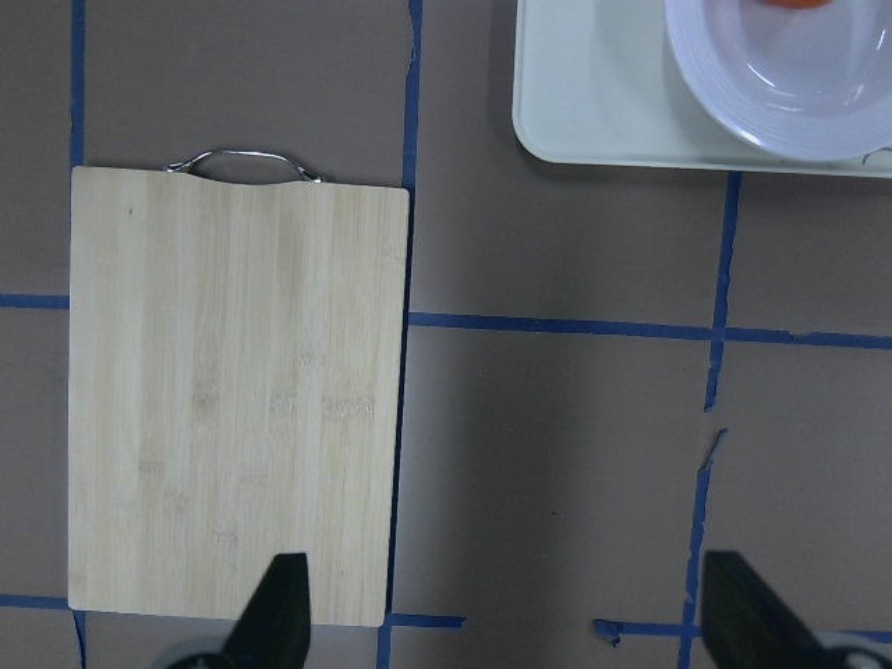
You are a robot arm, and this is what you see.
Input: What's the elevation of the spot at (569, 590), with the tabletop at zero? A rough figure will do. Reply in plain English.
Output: Its height is 0 cm.
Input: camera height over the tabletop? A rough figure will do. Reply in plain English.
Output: It's 48 cm up.
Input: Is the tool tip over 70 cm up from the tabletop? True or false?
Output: false
